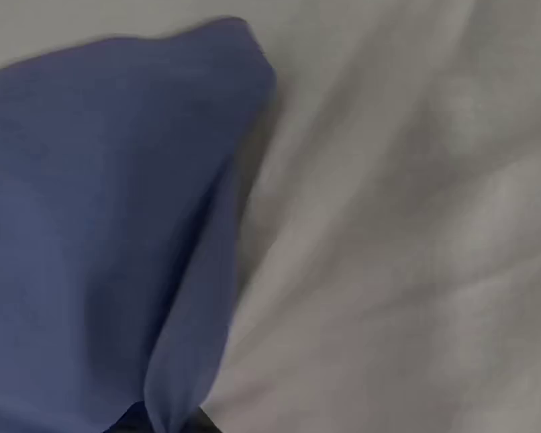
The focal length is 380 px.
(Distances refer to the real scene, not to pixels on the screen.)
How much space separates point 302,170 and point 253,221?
0.022 meters

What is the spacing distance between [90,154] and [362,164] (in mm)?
86

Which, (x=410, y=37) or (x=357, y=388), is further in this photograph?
(x=410, y=37)

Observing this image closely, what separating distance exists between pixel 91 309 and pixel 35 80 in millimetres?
86

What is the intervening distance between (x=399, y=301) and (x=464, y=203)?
42 millimetres

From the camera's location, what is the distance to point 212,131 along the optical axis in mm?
117

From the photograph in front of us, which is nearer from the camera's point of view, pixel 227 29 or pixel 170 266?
pixel 170 266

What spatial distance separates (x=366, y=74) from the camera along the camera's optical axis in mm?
132

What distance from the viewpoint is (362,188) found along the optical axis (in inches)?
4.74

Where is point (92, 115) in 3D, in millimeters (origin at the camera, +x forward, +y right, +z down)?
(111, -56, -34)

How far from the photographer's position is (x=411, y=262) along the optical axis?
11.8 cm

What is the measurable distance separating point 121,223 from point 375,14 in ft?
0.419

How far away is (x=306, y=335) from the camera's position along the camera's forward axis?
10.9 cm

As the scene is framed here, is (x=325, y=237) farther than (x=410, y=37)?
No

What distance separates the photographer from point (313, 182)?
119 mm

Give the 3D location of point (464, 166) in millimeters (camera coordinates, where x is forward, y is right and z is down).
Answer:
(128, 71, -18)

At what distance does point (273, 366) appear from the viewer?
0.105m

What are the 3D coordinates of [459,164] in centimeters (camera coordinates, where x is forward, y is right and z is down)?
(12.8, 6.8, -1.9)

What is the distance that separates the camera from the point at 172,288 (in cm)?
10.8

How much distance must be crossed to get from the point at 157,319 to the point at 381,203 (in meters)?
0.078

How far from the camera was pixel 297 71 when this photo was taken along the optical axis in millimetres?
130
